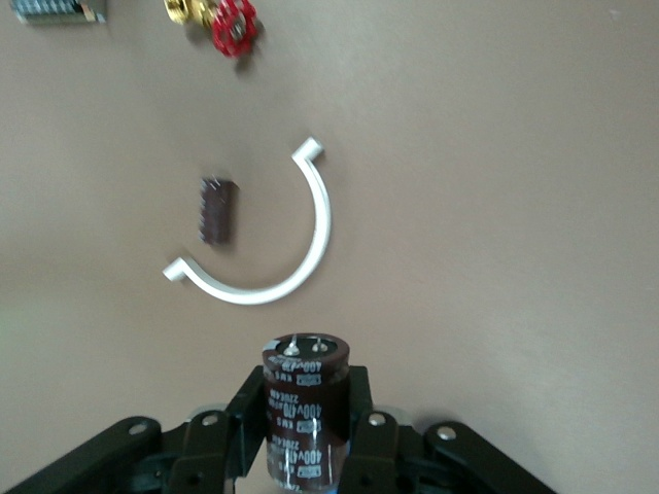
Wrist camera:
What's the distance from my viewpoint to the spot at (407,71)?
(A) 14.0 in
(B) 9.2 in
A

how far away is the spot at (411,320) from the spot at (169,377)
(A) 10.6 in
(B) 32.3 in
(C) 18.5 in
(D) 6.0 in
A

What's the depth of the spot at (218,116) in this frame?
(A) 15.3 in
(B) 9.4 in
A

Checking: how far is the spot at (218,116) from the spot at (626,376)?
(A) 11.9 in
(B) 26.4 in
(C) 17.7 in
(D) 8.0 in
C

